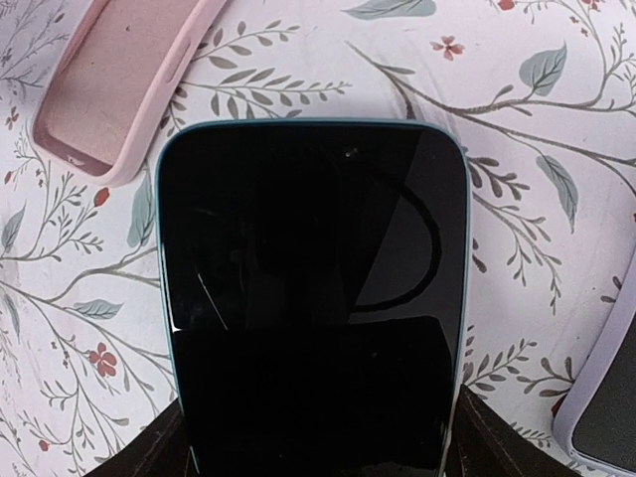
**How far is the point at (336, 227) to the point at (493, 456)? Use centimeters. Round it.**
~7 centimeters

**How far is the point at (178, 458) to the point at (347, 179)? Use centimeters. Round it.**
~9 centimeters

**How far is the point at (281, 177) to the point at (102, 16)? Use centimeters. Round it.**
~15 centimeters

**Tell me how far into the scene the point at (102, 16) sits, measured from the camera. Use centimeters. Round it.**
~12 centimeters

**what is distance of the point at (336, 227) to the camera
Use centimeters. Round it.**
~7 centimeters

